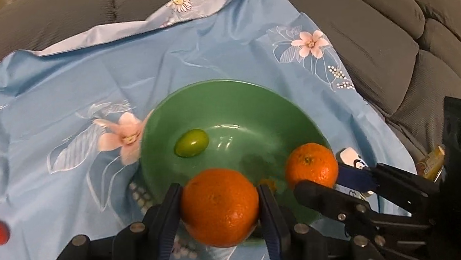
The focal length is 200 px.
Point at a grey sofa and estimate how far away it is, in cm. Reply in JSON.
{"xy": [371, 30], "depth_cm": 49.9}
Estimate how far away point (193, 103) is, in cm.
25.8
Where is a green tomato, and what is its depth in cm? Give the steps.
Location: (192, 143)
Edge pixels: (179, 156), (204, 131)
Size in pixels = √((204 − 179)² + (156 − 131)²) = 35 px
Physical size ≈ 4.6 cm
Distance = focal length × physical size ÷ size in pixels = 200 × 4.6 ÷ 35 = 26.3 cm
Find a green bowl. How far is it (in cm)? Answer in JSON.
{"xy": [231, 107], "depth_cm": 28.7}
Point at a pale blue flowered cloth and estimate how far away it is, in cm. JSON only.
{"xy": [56, 87], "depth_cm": 30.6}
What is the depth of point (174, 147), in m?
0.257
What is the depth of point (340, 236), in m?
0.208
